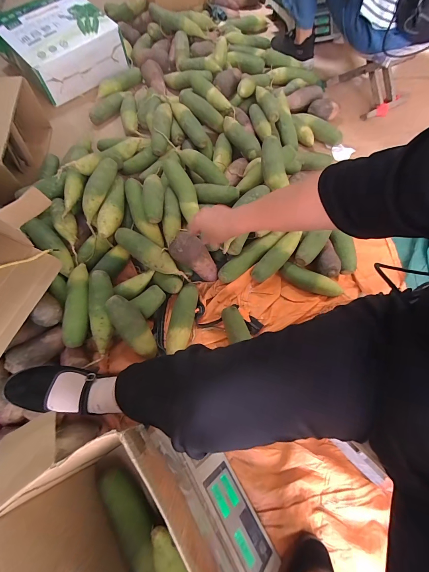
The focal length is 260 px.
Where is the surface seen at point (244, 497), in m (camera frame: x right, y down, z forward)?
(0.063, 0.447, 0.557)

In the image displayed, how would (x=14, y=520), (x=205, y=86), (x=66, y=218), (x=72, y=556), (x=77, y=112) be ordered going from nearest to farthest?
(x=14, y=520) < (x=72, y=556) < (x=66, y=218) < (x=205, y=86) < (x=77, y=112)

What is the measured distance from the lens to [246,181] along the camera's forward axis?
0.783 m

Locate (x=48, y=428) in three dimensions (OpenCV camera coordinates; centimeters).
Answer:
(-20.2, 17.3, 32.2)

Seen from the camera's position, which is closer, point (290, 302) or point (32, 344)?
point (32, 344)

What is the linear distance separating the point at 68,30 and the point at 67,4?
0.131 meters

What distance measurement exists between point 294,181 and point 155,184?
408 millimetres

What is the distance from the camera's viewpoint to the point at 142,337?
24.46 inches

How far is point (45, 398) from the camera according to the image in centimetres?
51.5

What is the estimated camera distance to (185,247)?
0.661 meters

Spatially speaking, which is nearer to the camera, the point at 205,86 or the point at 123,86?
the point at 205,86

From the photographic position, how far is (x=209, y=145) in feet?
2.915

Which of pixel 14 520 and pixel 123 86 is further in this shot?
pixel 123 86

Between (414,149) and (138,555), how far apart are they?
2.074 feet

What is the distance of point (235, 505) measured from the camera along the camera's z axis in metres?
0.531

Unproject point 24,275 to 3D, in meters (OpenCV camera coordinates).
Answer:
(-0.431, -0.025, 0.597)

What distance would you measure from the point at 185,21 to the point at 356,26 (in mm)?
702

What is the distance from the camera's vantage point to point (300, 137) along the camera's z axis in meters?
0.973

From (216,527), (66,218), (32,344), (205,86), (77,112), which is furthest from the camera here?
(77,112)

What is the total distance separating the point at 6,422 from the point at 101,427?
0.661 feet

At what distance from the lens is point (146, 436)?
0.341 m

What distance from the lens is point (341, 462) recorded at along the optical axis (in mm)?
589

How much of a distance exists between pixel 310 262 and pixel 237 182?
0.338 meters
